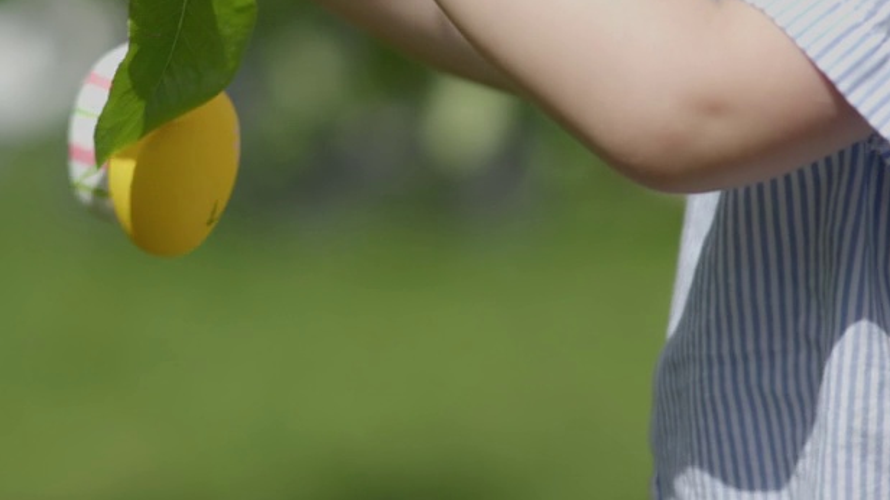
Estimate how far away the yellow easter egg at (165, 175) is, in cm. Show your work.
Endpoints: (112, 208), (240, 138)
Real size ≈ 4.4 cm
Apparent size = √((240 - 112)² + (208 - 138)²) = 146 px
Focal length ≈ 5380 px
Distance from the camera = focal length · real size / apparent size = 5380 · 4.4 / 146 = 162.1 cm
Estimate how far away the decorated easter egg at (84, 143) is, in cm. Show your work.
Endpoints: (116, 45), (99, 214)
Real size ≈ 5.2 cm
Apparent size = √((116 - 99)² + (214 - 45)²) = 170 px
Distance from the camera = focal length · real size / apparent size = 5380 · 5.2 / 170 = 164.6 cm
